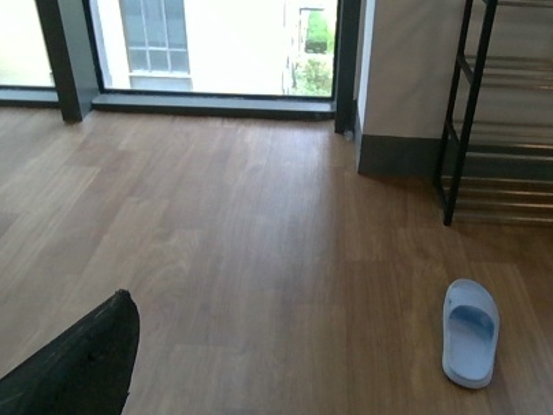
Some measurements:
[INFO] depth of point [316, 311]: 912 millimetres
[INFO] distance from camera to point [216, 158]: 1398 millimetres
[INFO] range to point [453, 104]: 1159 millimetres
